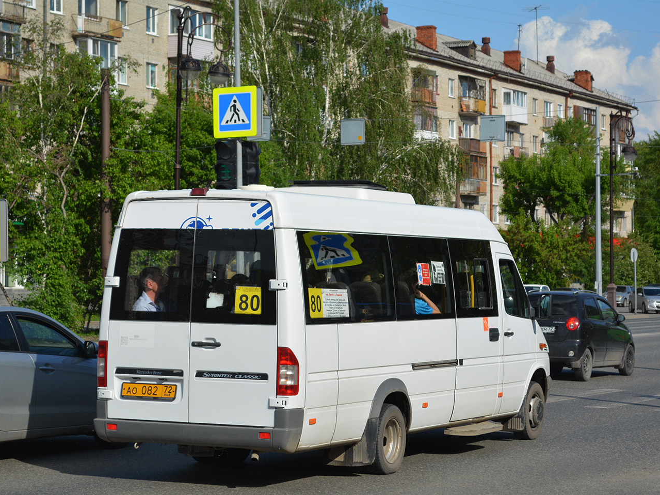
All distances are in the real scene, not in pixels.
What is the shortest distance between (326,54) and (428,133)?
60.3ft

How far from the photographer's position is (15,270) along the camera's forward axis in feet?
78.4

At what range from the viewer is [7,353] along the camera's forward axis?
30.7 feet

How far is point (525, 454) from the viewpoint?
10.0 m

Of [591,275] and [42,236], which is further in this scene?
[591,275]

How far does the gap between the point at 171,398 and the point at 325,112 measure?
3654 cm

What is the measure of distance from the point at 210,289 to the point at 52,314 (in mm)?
16238

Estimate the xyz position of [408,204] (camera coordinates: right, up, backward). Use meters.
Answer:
(0.76, 0.41, -9.75)

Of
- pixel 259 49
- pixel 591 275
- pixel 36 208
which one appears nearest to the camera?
pixel 36 208

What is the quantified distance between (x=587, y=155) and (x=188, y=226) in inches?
2394

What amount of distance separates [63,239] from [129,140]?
6678 millimetres

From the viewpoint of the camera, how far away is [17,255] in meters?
24.0

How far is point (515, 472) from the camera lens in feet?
29.5

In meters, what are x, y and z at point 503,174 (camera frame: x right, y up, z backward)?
(11.62, 4.86, -67.61)

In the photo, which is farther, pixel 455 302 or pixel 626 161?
pixel 626 161

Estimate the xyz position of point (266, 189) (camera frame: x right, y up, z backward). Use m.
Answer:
(-0.53, 0.48, -8.43)

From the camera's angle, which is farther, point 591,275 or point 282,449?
point 591,275

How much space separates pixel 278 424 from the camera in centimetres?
767

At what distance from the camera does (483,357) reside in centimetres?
1019

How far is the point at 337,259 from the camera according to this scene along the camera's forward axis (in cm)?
847

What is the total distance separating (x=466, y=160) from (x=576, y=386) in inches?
1238

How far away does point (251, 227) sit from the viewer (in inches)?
317

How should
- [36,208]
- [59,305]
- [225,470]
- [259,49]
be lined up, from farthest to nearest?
[259,49]
[36,208]
[59,305]
[225,470]
